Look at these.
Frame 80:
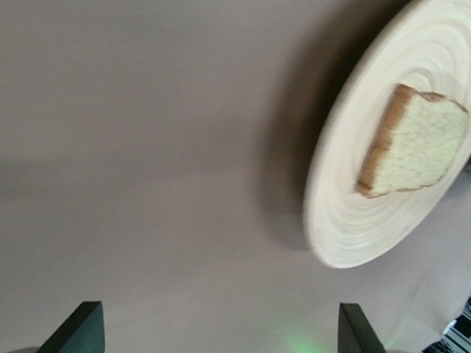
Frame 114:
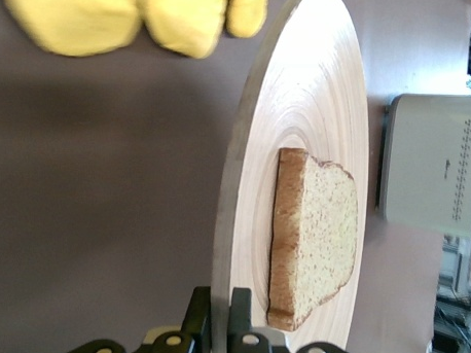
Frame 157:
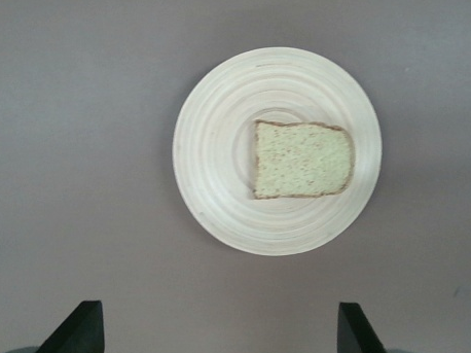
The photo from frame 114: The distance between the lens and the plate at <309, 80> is 26.0 centimetres.
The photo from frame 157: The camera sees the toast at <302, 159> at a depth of 59.4 centimetres.
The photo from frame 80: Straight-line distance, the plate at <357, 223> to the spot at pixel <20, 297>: 30.1 centimetres.
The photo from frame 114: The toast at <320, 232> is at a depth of 27.7 centimetres.
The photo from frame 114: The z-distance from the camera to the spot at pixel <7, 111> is 24.0 centimetres.
